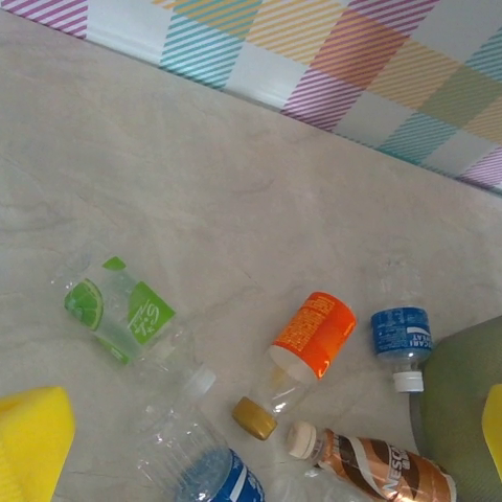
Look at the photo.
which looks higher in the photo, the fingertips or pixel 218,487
In the photo, the fingertips appear higher than pixel 218,487.
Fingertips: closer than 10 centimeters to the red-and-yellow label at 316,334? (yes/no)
No.
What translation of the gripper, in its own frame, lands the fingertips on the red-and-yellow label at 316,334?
It's 40 millimeters right, 173 millimeters down and 254 millimeters forward in the gripper's frame.
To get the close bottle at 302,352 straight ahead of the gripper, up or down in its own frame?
To aim directly at the close bottle at 302,352, the end effector must shift, in its own frame, down.
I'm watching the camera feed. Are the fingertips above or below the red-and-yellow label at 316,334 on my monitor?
In the 2D image, the fingertips are below the red-and-yellow label at 316,334.
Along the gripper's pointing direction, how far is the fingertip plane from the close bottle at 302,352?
Around 237 millimeters forward.
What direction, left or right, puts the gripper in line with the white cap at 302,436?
The white cap at 302,436? right.
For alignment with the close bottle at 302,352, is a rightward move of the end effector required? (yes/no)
Yes.
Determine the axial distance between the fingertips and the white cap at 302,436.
That'd be 201 millimeters.
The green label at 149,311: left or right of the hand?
Left, I think.
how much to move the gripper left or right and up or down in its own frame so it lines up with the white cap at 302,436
To center the white cap at 302,436 on the tool axis, the gripper moves 26 millimeters right and 251 millimeters down.
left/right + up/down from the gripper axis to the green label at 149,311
To line the gripper up with the green label at 149,311 in its own frame, it should move 104 millimeters left and 121 millimeters down.
